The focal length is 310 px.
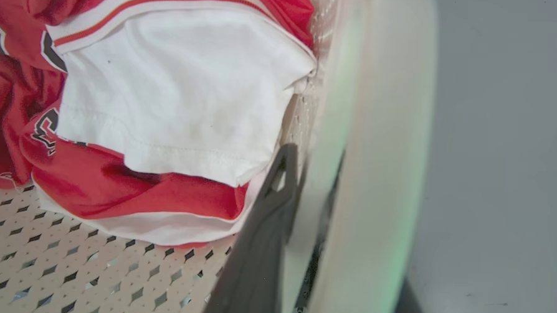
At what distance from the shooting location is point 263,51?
0.166m

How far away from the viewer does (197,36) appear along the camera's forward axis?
0.175m

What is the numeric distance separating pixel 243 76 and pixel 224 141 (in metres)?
0.040

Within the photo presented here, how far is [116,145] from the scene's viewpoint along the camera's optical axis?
0.631ft

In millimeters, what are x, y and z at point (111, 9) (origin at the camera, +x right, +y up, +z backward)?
(-91, 81, -171)

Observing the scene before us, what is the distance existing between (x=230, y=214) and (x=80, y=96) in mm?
111

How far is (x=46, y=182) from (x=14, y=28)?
0.100 m

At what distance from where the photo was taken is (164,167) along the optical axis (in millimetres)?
194

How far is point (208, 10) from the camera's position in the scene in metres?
0.163

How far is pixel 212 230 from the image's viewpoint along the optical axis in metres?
0.206

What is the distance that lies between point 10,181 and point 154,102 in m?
0.140

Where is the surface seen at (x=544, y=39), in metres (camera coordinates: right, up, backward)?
(0.176, 0.077, -0.181)

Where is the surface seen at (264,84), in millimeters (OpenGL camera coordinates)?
(-8, 42, -178)

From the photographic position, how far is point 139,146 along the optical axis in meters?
0.188

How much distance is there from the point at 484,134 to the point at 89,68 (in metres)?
0.257

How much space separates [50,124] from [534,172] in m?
0.326

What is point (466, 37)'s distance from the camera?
0.189 meters

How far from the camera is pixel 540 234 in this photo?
0.214 meters
